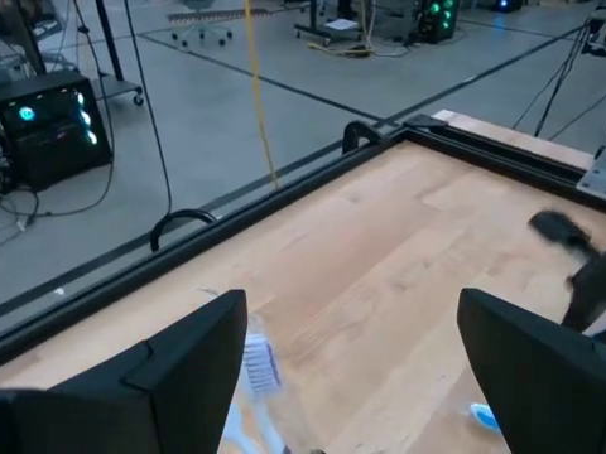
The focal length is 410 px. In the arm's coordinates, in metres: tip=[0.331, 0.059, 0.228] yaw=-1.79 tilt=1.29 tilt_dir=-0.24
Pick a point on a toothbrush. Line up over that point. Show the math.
Toothbrush: pixel (260, 366)
Where the gripper would land: below the picture
Error right in the picture ≈ -0.027 m
Error up in the picture ≈ 0.020 m
Picture right, in the arm's axes = (cos(yaw), sin(yaw)) = (cos(-1.79), sin(-1.79)) = (-0.217, -0.976)
Picture up, in the arm's axes = (-sin(yaw), cos(yaw)) = (0.976, -0.217)
Move = error right * picture right + error up * picture up = -0.027 * (-0.217, -0.976) + 0.020 * (0.976, -0.217) = (0.025, 0.022) m
Target = tip + move = (0.331, 0.059) + (0.025, 0.022) = (0.356, 0.081) m
Length of the move = sqrt(0.025^2 + 0.022^2) = 0.033 m
Already lined up (within 0.02 m)? 0.033 >= 0.02, so no
